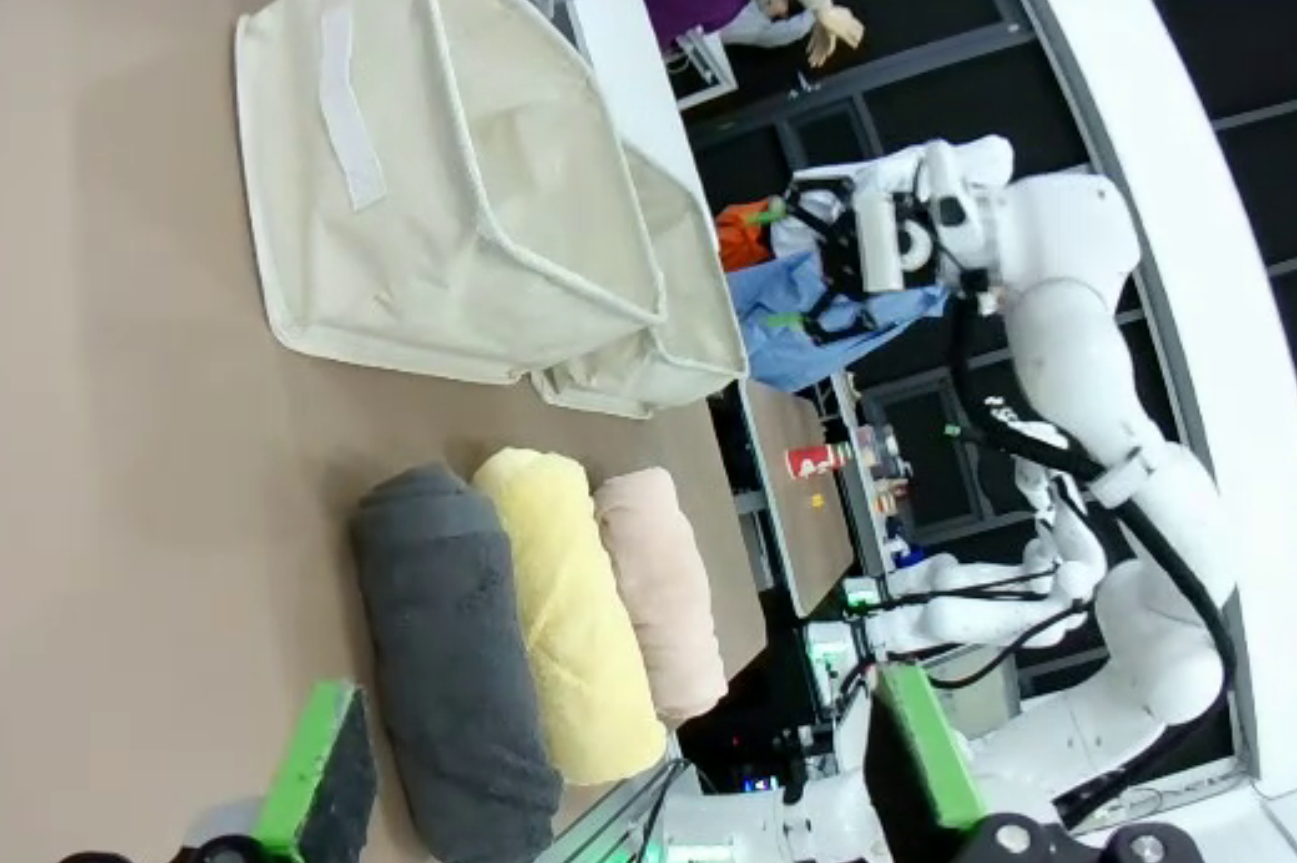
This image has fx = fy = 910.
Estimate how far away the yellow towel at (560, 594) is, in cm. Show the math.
Real size ~ 22.1 cm
Edges: (516, 449), (618, 780)
Apparent size = sqrt((618 - 516)**2 + (780 - 449)**2) = 346 px
Distance from the camera = focal length * real size / apparent size = 910 * 22.1 / 346 = 58.1 cm
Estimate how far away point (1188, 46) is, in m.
3.299
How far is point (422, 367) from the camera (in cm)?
56.9
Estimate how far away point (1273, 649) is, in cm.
320.8
